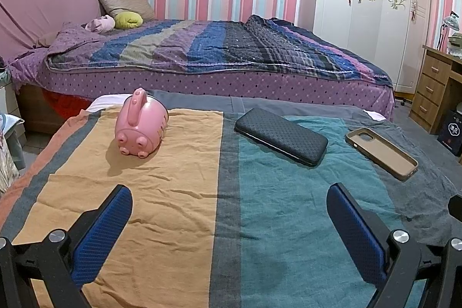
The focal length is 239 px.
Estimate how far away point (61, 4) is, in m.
1.42
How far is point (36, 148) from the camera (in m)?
1.02
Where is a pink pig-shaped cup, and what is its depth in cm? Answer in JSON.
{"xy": [141, 126], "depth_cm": 31.0}
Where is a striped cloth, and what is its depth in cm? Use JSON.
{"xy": [158, 222], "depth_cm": 23.1}
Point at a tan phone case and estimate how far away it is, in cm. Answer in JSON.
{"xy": [381, 152], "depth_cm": 36.4}
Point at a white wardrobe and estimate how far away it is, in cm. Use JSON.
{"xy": [362, 2], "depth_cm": 192.8}
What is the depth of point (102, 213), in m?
0.08
